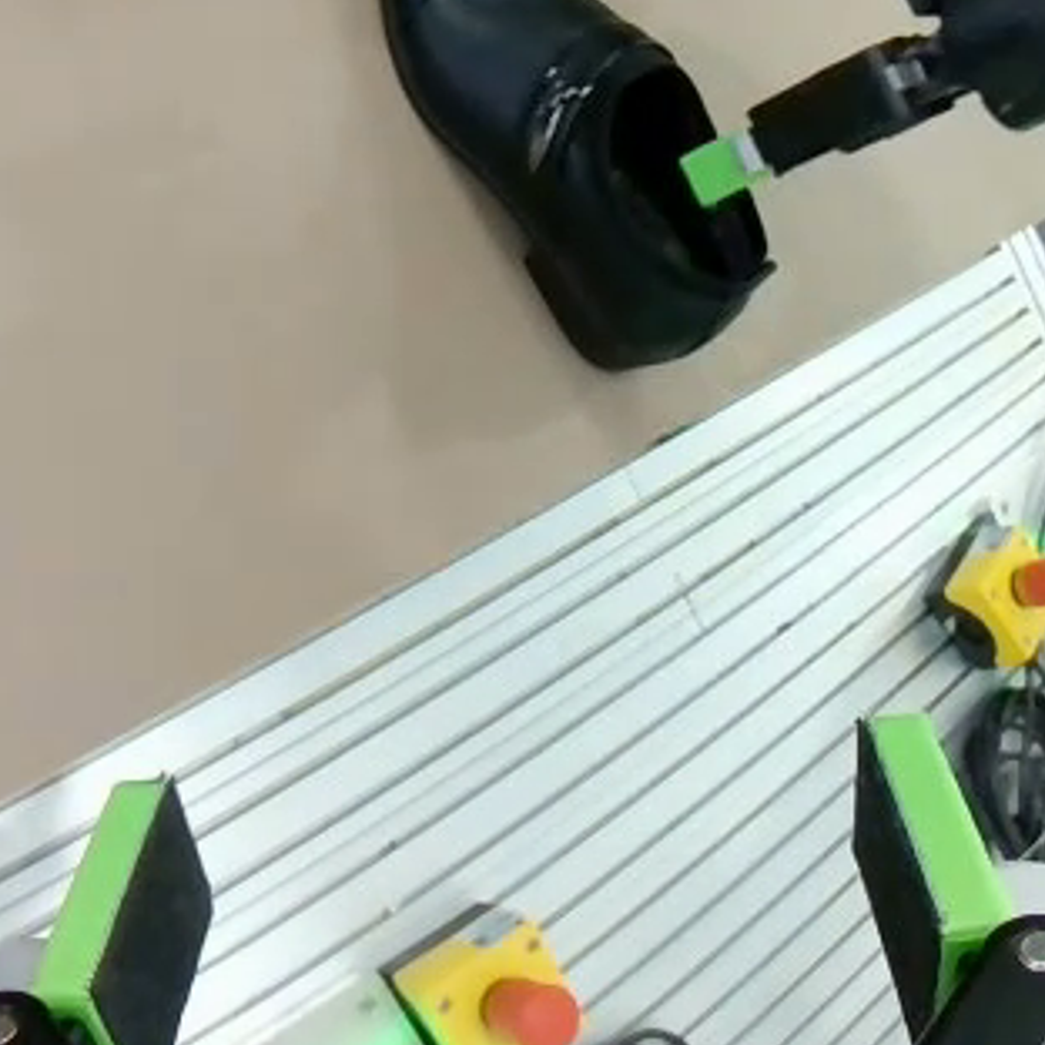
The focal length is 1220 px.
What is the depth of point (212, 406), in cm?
48.3
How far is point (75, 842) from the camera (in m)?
0.55
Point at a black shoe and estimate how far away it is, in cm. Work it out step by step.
Location: (544, 92)
Endpoints: (465, 164), (652, 40)
Span in pixels = sqrt((652 - 465)**2 + (164 - 40)**2) = 224 px
Real span ~ 10.2 cm
Depth = focal length * real span / span in pixels = 1220 * 10.2 / 224 = 55.6 cm
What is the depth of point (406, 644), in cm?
65.6
